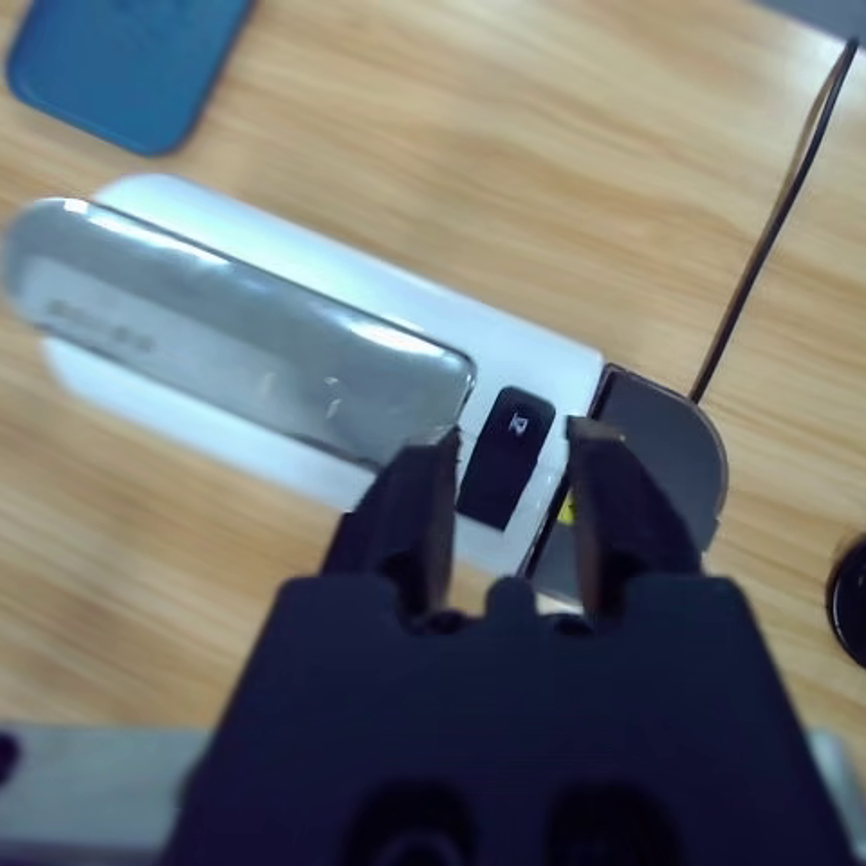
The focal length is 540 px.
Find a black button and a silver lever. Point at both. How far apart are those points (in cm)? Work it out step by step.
Black button: at (509, 457), depth ≈ 17.9 cm
Silver lever: at (228, 345), depth ≈ 18.1 cm
Gap across the image ≈ 10.2 cm
Depth gap = 18.1 - 17.9 = 0.2 cm
Distance = √(gap across the image² + depth gap²) = √(10.2² + 0.2²) = 10.2 cm
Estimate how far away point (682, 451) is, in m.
0.229
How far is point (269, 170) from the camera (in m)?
0.397
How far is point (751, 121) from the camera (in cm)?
38.4
